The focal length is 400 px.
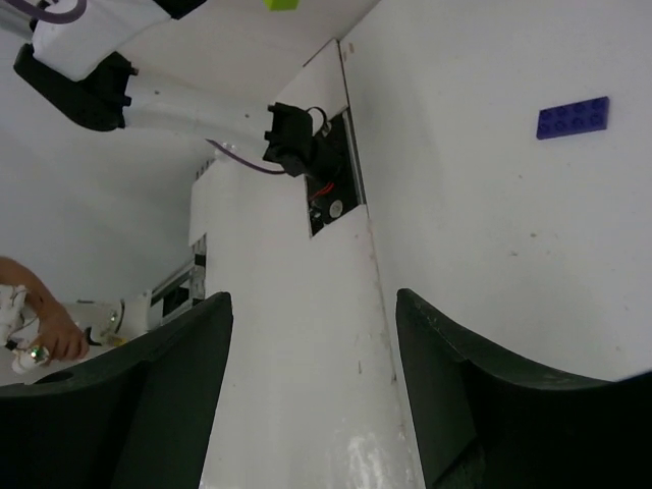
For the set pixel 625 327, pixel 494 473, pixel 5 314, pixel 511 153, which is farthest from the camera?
pixel 5 314

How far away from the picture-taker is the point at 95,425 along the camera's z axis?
0.062m

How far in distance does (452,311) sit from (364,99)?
0.394 m

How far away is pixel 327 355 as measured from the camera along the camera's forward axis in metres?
0.594

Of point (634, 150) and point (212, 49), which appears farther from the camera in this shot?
point (212, 49)

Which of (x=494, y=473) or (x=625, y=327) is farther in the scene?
(x=625, y=327)

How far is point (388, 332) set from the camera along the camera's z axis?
0.524 metres

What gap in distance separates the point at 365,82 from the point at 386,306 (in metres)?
0.389

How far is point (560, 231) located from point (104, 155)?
3.371 feet

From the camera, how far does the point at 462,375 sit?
7.6 centimetres

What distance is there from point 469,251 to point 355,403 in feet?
0.823

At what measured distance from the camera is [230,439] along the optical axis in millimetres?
727

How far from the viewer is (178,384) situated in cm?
9.6

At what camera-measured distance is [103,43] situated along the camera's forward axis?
41.0cm

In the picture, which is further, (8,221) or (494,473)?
(8,221)

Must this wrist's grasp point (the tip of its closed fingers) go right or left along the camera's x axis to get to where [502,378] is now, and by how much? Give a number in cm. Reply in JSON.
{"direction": "right", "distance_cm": 3.5}

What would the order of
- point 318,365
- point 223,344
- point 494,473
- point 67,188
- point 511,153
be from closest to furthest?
1. point 494,473
2. point 223,344
3. point 511,153
4. point 318,365
5. point 67,188

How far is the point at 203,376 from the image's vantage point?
0.114 metres

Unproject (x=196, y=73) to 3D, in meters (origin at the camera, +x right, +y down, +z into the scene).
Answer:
(-0.272, -0.357, 0.823)

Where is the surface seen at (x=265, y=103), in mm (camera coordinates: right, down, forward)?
(-143, -328, 913)

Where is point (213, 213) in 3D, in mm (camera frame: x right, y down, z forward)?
(-289, -86, 1014)

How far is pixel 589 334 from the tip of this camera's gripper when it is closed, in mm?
322

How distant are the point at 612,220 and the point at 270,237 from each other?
565mm

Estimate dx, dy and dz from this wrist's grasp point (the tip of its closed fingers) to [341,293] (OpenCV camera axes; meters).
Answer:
(0.025, 0.050, 0.454)

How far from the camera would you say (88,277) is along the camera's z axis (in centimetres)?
127.3

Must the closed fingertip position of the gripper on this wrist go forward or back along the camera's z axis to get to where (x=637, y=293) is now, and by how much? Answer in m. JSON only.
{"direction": "forward", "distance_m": 0.189}

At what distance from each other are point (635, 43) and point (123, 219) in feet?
4.053
